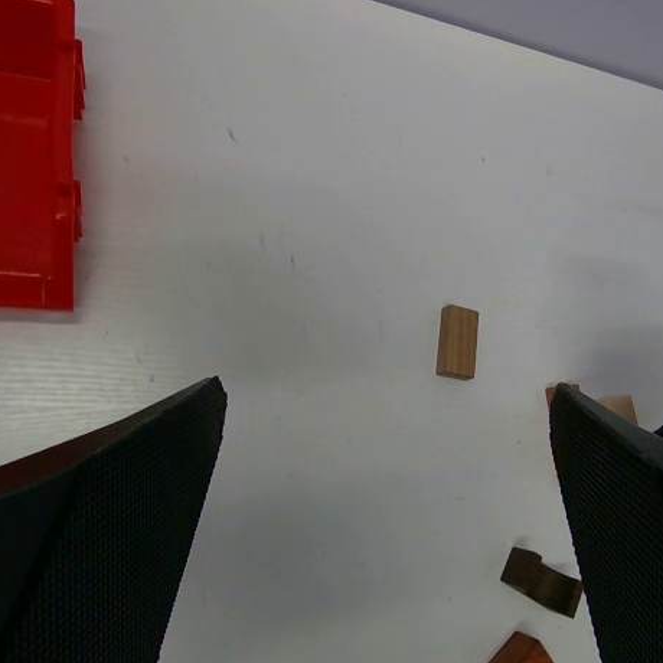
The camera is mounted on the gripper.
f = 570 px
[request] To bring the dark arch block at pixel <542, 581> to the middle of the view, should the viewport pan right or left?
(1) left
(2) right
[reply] 2
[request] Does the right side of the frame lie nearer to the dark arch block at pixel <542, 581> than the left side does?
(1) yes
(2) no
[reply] 1
